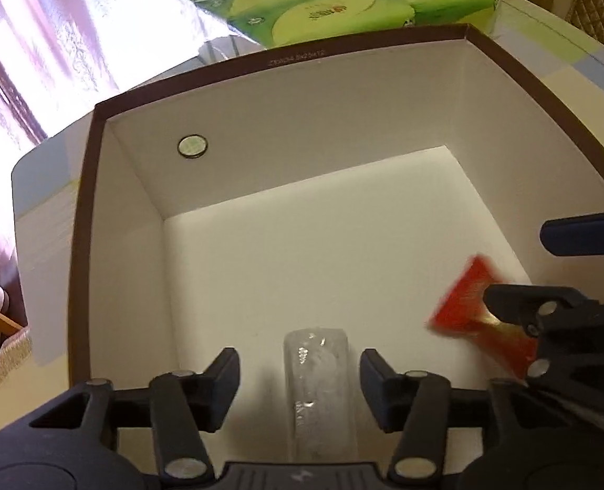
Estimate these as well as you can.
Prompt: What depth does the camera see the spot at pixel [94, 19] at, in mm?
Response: 704 millimeters

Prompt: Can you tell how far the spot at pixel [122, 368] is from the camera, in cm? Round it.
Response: 15 centimeters

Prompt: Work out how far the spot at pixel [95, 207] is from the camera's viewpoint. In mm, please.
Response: 166 millimeters

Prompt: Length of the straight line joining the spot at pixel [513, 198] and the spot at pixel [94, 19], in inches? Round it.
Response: 36 inches

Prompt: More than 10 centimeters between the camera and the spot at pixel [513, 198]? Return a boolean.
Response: True

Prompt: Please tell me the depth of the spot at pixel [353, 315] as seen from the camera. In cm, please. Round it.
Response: 24 centimeters

